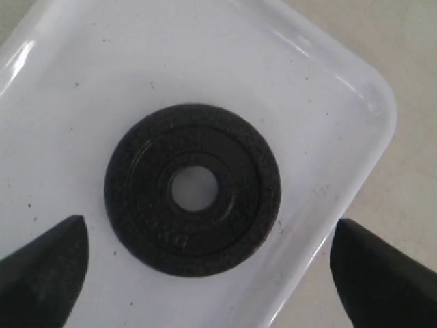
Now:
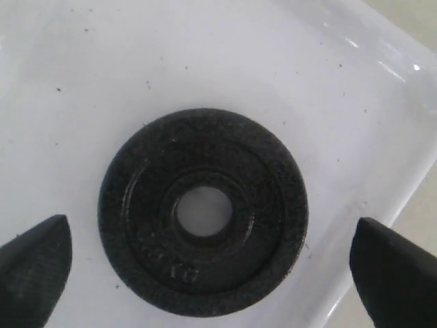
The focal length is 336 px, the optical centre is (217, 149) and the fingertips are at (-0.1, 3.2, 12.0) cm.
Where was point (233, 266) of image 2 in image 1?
[218, 233]
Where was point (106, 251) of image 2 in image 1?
[109, 217]
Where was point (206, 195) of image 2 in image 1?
[195, 176]
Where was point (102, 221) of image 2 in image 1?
[108, 191]
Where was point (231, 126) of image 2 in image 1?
[220, 118]
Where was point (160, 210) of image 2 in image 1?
[157, 183]
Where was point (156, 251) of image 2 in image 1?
[153, 219]
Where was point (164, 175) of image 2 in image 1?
[162, 155]
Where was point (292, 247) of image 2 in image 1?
[267, 218]
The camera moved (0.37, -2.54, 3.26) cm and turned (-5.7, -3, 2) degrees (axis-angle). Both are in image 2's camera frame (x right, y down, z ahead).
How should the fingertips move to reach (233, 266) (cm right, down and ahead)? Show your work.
Same point in image 1: (218, 233)
Lens distortion: small
Corrected for the turn = (218, 233) rotated by (5.7, 3, -2) degrees = (238, 198)
Shift in y = 198 − 266 = -68 px
Pixels from centre = 198 − 149 = 49 px
Depth = (focal length × move down − pixels from centre × move ahead) ÷ shift = (336 × (-2.54) − 49 × 3.26) ÷ (-68) = (-853.44 − 159.74) ÷ (-68) = -1013.18 ÷ (-68) = 14.9 cm
Right of the camera = (x − centre x) × depth ÷ focal length = (233 − 217) × 14.9 ÷ 336 = 0.7 cm
Down from the camera = (y − centre y) × depth ÷ focal length = (266 − 149) × 14.9 ÷ 336 = 5.2 cm
Offset = (right, down, depth) − fingertips = (0.7, 5.2, 14.9) − (-0.1, 3.2, 12.0) = (0.8, 2.0, 2.9) cm
Between the fingers? no
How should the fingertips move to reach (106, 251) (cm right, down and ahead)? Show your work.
Same point in image 1: (109, 217)
Lens distortion: small
Corrected for the turn = (109, 217) rotated by (5.7, 3, -2) degrees = (131, 185)
Shift in y = 185 − 251 = -66 px
Pixels from centre = 185 − 149 = 36 px
Depth = (focal length × move down − pixels from centre × move ahead) ÷ shift = (336 × (-2.54) − 36 × 3.26) ÷ (-66) = (-853.44 − 117.36) ÷ (-66) = -970.8 ÷ (-66) = 14.7 cm
Right of the camera = (x − centre x) × depth ÷ focal length = (106 − 217) × 14.7 ÷ 336 = -4.9 cm
Down from the camera = (y − centre y) × depth ÷ focal length = (251 − 149) × 14.7 ÷ 336 = 4.5 cm
Offset = (right, down, depth) − fingertips = (-4.9, 4.5, 14.7) − (-0.1, 3.2, 12.0) = (-4.8, 1.3, 2.7) cm
Between the fingers? no
